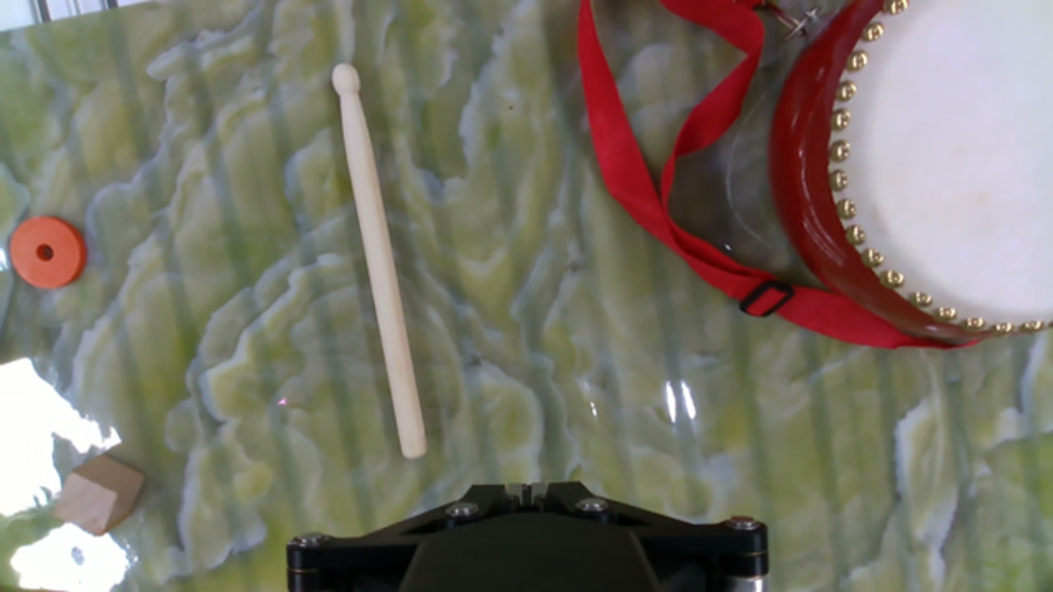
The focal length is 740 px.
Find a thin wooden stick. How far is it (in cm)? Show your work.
Location: (377, 262)
Edges: (342, 63), (417, 457)
Size in pixels = sqrt((417 - 342)**2 + (457 - 63)**2) = 401 px
Actual size ~ 22.9 cm
Distance = focal length * actual size / size in pixels = 740 * 22.9 / 401 = 42.3 cm
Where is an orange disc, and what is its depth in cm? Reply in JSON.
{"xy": [46, 252], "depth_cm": 43.6}
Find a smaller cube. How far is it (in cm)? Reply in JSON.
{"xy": [102, 490], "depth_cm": 42.5}
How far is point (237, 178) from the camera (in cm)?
43.2
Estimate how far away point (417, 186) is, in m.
0.432
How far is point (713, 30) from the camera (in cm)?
41.6
